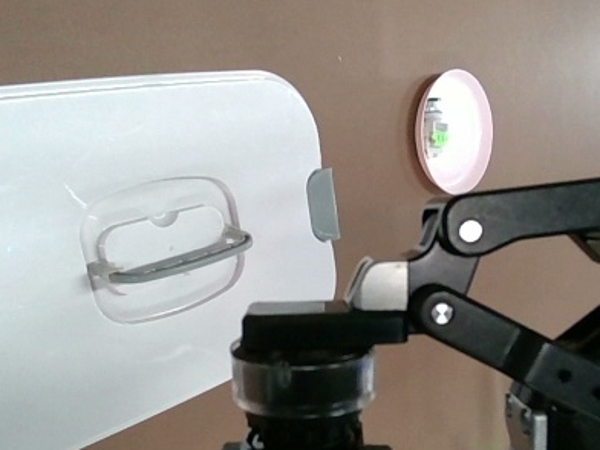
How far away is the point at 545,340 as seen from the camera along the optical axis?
0.438 feet

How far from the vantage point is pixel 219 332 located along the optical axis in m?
0.470

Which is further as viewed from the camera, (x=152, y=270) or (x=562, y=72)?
(x=562, y=72)

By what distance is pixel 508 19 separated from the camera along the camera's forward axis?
0.997 metres

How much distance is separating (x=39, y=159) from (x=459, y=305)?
321 millimetres

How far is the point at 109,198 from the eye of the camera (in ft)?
1.352

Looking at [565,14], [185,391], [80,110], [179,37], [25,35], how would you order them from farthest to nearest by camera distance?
[565,14] → [179,37] → [25,35] → [185,391] → [80,110]

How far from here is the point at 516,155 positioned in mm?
1040

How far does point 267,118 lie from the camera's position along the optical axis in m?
0.493

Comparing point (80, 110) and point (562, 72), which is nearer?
point (80, 110)

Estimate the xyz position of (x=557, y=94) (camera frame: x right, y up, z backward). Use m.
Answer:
(0.498, 0.252, -1.130)

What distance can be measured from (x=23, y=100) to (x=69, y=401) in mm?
193

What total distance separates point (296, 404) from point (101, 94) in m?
0.337

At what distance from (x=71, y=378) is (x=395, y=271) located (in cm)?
32.2

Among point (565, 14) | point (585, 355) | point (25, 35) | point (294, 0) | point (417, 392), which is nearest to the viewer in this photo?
point (585, 355)

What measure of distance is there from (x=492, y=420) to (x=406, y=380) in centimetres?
28.5

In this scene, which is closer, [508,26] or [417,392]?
[417,392]

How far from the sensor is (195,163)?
0.453 m

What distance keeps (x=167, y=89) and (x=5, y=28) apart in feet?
0.558

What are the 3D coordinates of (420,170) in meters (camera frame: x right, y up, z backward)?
(0.176, 0.078, -0.865)

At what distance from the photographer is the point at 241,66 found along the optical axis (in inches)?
25.77

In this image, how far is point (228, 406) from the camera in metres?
0.663

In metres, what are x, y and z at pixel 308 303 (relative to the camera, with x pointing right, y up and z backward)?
(0.002, -0.018, -0.136)
